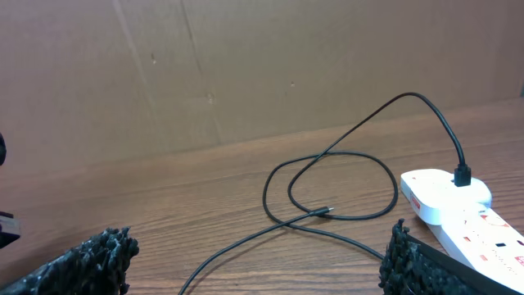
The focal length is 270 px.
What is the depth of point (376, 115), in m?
0.603
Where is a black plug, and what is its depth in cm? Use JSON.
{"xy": [463, 170], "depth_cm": 27.2}
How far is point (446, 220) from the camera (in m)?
0.273
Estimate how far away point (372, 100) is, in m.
0.589
